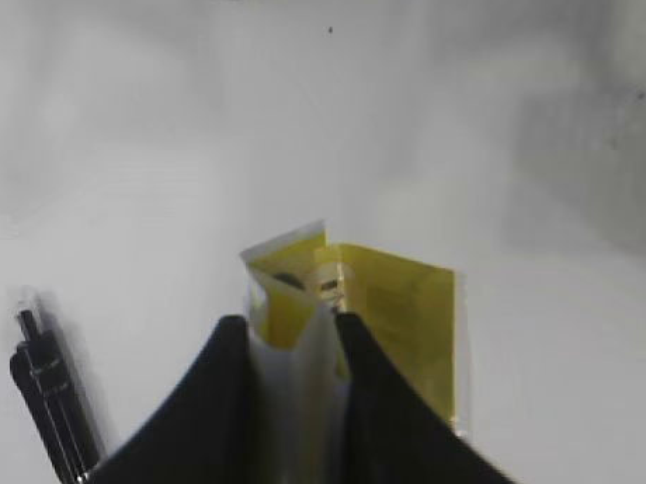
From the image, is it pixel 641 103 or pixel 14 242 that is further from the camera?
pixel 14 242

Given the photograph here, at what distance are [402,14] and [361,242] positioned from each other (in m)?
0.064

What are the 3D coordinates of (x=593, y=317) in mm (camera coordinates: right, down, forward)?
(75, 21, 200)

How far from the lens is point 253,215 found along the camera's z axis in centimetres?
19.8

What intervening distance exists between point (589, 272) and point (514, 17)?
0.073 m

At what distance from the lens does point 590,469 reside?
8.35 inches

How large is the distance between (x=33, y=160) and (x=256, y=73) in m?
0.071

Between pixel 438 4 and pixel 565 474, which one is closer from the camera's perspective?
pixel 438 4

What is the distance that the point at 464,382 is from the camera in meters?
0.207

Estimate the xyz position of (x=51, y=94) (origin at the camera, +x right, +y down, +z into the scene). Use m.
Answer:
(-0.077, -0.042, 0.191)

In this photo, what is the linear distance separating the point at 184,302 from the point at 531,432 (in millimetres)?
109

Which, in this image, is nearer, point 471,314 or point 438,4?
point 438,4

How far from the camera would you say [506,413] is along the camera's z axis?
20.9 centimetres

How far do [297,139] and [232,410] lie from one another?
0.377 feet

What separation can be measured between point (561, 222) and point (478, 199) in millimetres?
23

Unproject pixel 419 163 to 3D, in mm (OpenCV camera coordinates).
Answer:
(27, -22, 191)

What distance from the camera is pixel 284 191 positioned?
7.70 inches

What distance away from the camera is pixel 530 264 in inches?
7.76

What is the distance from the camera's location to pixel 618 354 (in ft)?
0.665

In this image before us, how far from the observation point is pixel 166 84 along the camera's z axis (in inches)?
7.44

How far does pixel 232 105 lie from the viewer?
0.623 ft
